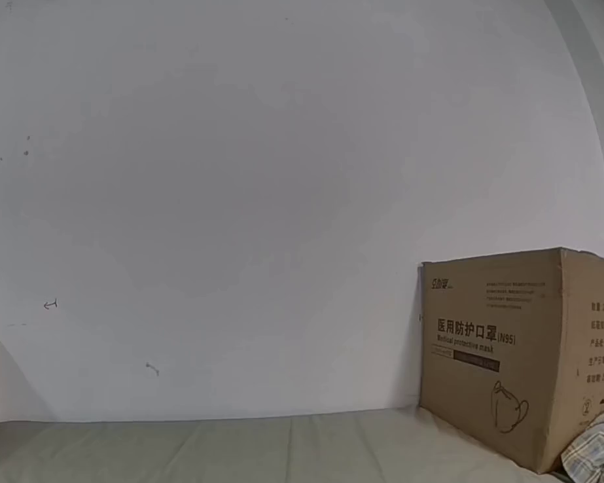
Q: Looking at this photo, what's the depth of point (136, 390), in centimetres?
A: around 100.3cm
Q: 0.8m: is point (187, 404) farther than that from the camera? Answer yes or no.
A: yes
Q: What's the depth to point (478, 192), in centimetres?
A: around 141.4cm
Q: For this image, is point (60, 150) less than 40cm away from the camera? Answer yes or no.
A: no
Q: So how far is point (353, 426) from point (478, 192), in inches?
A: around 39.7in
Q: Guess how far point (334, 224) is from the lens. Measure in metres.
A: around 1.241m
